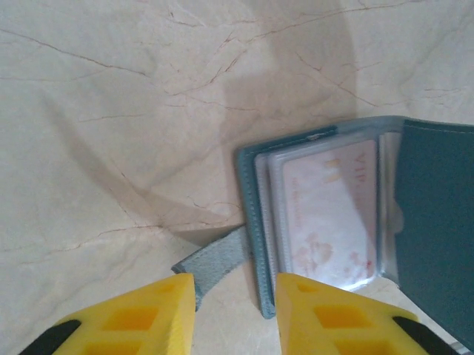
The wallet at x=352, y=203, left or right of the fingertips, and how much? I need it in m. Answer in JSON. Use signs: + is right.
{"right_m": 0.065}
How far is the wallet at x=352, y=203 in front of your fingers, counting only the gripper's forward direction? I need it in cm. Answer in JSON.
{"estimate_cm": 6.8}
